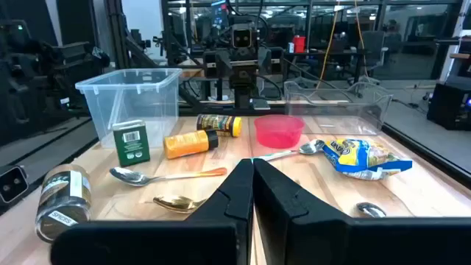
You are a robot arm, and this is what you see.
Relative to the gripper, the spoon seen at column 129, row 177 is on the left.
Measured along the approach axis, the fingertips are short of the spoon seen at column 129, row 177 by 251 mm.
